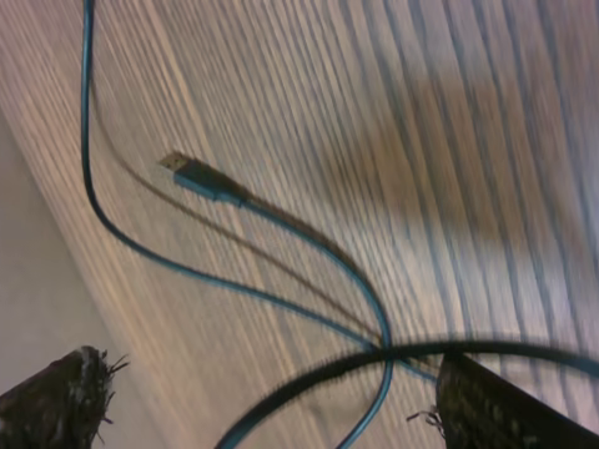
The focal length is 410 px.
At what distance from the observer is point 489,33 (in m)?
0.13

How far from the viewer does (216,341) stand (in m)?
0.26

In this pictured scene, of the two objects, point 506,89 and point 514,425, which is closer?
point 514,425

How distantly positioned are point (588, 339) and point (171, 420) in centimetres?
28.9

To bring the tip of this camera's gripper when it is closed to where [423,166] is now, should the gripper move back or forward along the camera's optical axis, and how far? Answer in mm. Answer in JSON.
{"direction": "forward", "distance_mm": 65}

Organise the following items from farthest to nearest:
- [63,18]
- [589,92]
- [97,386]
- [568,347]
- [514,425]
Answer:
[63,18] → [568,347] → [589,92] → [97,386] → [514,425]

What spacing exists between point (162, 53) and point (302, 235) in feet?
0.37

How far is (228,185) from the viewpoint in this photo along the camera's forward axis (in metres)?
0.20

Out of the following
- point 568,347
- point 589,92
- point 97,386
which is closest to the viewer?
point 97,386

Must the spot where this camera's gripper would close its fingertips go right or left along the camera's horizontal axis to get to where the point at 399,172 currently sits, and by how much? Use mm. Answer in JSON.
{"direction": "right", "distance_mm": 46}

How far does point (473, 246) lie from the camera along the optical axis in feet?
0.53

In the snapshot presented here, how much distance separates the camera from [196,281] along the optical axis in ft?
0.80

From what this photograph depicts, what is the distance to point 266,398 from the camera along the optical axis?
0.25 m

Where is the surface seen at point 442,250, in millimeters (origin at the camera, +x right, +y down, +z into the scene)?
(58, 10, 169)

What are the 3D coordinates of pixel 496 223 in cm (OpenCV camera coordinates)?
(7.4, 0.0, 15.6)

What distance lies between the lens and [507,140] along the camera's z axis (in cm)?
14.4

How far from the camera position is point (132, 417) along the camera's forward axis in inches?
12.66

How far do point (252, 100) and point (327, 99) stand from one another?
0.04 metres

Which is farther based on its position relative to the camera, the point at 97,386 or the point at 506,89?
the point at 506,89

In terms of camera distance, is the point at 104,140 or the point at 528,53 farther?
the point at 104,140

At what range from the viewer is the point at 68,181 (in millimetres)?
264

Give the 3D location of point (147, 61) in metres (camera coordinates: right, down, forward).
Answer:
(-0.076, -0.082, 0.198)

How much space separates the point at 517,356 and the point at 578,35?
121 millimetres

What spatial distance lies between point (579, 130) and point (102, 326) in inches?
12.72

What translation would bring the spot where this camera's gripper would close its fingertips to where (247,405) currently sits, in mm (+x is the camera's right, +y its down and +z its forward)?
(-29, 86, 172)

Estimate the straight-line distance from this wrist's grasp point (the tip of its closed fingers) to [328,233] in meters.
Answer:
0.10

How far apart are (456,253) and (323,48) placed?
0.320 feet
